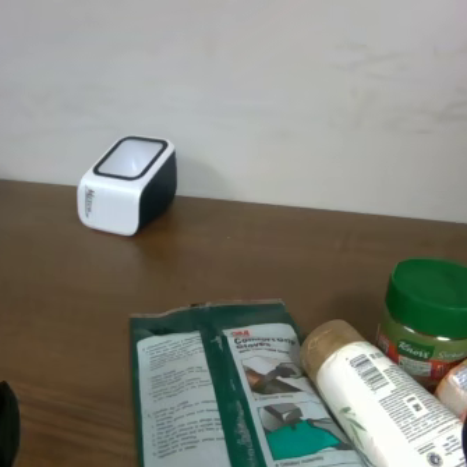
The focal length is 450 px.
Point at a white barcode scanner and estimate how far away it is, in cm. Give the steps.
Position in the image: (128, 183)
Edge pixels: (78, 186), (176, 186)
Size in pixels = 176 - 78 = 98 px
True size ~ 12.5 cm
Depth = focal length * true size / size in pixels = 450 * 12.5 / 98 = 57.4 cm
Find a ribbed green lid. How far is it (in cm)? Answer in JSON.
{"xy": [438, 300], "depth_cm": 28.6}
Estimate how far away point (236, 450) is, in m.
0.267
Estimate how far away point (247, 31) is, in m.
0.541
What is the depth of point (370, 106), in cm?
55.0
